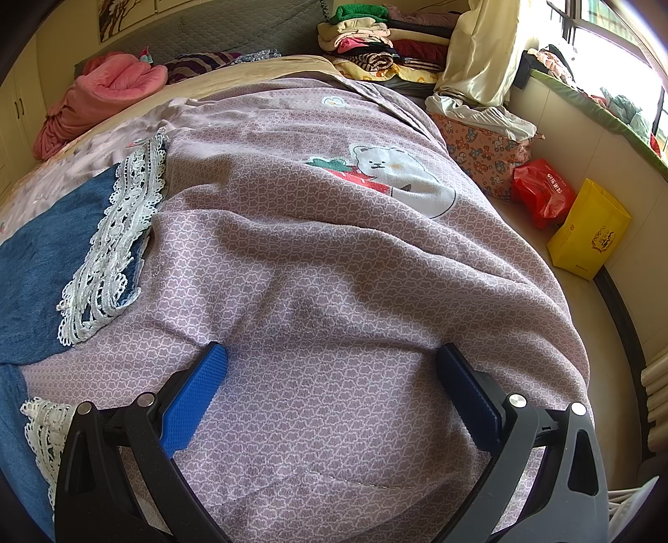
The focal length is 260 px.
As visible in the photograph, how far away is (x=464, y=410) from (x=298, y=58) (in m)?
1.34

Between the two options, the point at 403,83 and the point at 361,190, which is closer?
the point at 361,190

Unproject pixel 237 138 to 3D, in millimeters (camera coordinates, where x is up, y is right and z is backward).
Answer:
(106, -74, -169)

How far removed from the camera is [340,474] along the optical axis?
64 mm

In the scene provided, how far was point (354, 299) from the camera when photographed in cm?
9.7

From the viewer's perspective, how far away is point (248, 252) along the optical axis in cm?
10.3

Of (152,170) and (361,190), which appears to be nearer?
(361,190)

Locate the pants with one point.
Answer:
(45,259)

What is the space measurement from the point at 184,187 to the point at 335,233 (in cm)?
10.4

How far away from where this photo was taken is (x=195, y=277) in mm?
95

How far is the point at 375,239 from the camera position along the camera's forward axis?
95mm

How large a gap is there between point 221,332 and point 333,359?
45 millimetres

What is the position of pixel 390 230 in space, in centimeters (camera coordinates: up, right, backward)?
(1.7, 2.2, -9.7)

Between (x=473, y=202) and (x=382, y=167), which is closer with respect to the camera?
(x=473, y=202)

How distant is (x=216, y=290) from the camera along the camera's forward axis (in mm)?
95

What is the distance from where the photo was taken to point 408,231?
0.10 metres

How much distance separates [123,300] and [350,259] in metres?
0.10

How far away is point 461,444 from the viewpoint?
0.07 m
